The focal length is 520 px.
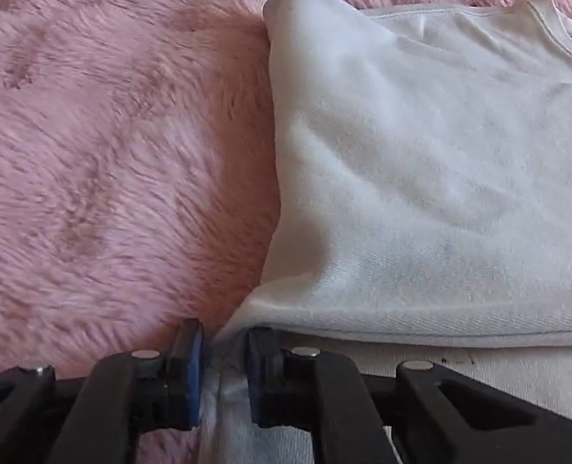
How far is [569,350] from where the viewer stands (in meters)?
0.140

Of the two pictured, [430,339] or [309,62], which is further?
[309,62]

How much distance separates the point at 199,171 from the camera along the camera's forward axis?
17.6 centimetres

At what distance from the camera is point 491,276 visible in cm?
15.2

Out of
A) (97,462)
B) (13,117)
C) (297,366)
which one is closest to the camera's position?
(97,462)

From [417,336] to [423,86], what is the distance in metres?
0.130

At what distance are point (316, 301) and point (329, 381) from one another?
41mm

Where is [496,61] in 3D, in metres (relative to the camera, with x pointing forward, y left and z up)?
(0.277, -0.128, 0.099)

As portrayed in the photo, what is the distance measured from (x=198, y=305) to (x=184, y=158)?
6.0cm

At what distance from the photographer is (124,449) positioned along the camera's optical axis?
0.066m

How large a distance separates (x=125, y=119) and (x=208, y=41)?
81 millimetres

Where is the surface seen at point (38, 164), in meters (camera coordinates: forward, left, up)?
(0.169, 0.089, 0.024)

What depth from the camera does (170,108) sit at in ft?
0.663

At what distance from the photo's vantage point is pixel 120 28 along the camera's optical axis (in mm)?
243

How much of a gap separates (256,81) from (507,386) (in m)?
0.167

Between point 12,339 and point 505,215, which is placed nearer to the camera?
point 12,339

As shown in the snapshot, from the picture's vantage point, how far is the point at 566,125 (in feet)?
0.730

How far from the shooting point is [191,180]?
6.79 inches

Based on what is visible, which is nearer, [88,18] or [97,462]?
[97,462]

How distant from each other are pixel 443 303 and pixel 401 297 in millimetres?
14

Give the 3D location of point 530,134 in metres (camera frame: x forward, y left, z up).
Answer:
(0.212, -0.112, 0.042)

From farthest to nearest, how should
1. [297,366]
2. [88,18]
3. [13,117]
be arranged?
[88,18], [13,117], [297,366]

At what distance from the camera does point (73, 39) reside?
22.8 centimetres
